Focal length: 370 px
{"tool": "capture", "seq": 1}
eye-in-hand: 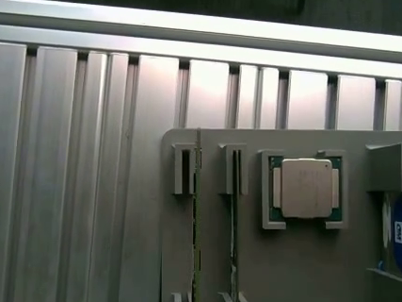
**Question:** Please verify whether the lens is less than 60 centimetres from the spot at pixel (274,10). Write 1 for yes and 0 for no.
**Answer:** 0

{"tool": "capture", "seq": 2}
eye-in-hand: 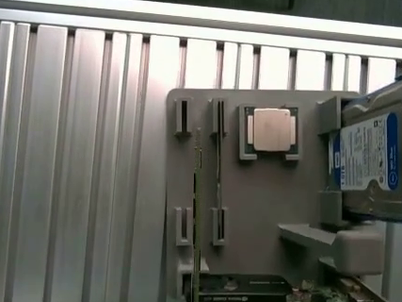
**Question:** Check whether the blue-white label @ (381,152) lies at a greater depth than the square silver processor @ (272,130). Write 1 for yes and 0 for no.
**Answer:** 0

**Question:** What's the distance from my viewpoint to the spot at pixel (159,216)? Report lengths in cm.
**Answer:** 38.0 centimetres

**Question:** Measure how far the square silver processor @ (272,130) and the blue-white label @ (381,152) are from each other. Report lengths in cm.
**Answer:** 11.0 centimetres

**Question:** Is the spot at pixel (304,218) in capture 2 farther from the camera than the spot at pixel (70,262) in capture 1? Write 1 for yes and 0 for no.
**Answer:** 1

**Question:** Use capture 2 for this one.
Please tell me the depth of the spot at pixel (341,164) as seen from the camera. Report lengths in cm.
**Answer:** 36.5 centimetres

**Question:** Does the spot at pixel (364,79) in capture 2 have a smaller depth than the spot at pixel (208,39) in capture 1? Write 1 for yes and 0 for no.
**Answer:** 0

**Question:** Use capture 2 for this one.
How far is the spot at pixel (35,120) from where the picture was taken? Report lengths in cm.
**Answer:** 38.0 centimetres

